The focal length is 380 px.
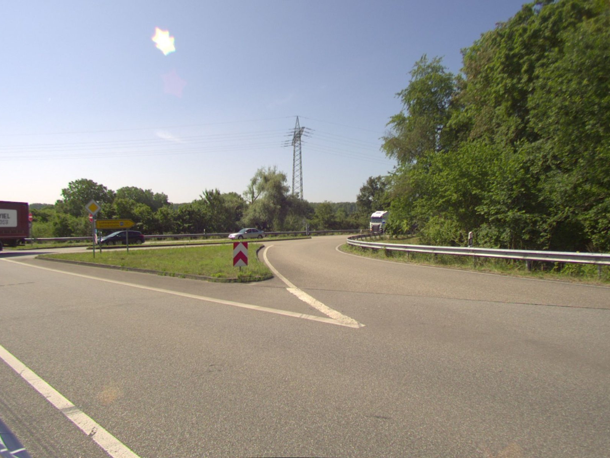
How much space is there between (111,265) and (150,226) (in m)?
40.3

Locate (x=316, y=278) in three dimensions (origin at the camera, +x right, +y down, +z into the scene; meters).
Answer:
(0.34, 1.49, 11.78)

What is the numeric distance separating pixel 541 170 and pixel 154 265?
1875cm

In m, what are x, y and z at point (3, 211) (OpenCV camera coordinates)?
(-21.12, -1.17, 25.75)

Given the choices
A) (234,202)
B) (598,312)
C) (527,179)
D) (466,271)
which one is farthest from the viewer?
(234,202)

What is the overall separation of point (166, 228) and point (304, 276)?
46061mm

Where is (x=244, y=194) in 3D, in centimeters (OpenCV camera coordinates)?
(-1078, -595, 6667)

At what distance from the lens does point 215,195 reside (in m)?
61.3

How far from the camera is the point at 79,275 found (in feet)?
44.5

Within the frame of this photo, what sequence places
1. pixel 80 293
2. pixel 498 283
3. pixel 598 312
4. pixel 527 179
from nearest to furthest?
pixel 598 312
pixel 80 293
pixel 498 283
pixel 527 179

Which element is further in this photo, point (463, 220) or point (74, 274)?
point (463, 220)

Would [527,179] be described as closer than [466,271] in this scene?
No

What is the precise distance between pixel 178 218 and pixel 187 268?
45778 mm

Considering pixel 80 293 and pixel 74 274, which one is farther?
pixel 74 274

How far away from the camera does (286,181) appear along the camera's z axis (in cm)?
6976

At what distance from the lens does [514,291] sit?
913cm

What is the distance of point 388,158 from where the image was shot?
134 feet

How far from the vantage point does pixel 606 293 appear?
28.6ft

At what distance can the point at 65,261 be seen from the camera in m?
18.6

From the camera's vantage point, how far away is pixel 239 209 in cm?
6637

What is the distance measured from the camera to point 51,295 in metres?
9.00

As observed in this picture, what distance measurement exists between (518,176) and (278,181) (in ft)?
159

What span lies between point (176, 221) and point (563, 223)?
4927 centimetres
